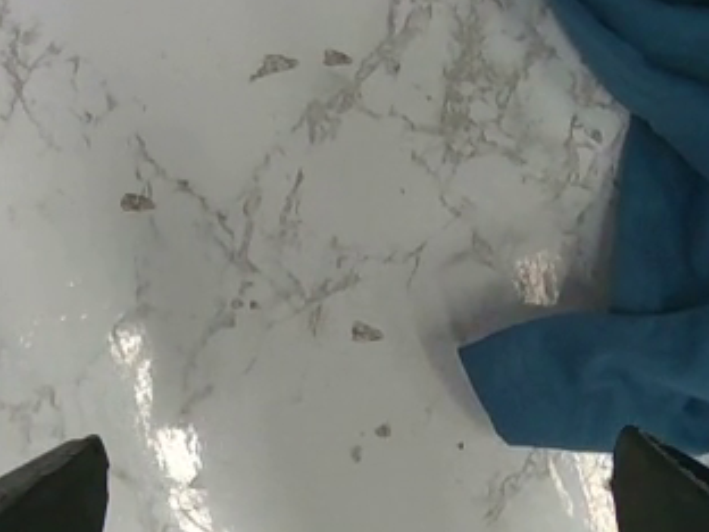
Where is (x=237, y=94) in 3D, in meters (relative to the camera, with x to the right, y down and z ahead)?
(-0.038, -0.055, 0.293)

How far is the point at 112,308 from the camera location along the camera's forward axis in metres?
0.289

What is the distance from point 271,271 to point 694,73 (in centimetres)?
14.3

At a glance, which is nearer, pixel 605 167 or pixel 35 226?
pixel 35 226

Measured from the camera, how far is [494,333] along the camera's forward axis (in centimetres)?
28.0

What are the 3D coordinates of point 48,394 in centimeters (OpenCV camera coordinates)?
(-9.9, 4.2, 28.7)

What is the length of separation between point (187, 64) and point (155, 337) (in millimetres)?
88

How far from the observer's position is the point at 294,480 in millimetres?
296

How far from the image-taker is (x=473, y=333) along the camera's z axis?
0.302m

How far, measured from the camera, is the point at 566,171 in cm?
30.5

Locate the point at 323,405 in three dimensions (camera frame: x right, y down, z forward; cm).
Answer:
(-1.0, 4.7, 29.7)

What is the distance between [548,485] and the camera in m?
0.305

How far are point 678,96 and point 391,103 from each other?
0.089 m

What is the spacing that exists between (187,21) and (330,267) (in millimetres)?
90

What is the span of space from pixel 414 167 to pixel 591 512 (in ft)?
0.445

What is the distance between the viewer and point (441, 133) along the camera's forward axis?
0.986 ft

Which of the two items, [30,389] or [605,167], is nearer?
[30,389]

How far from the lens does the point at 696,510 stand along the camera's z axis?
10.9 centimetres

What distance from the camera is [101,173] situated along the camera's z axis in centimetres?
28.9

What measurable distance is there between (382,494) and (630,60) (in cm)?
16.0
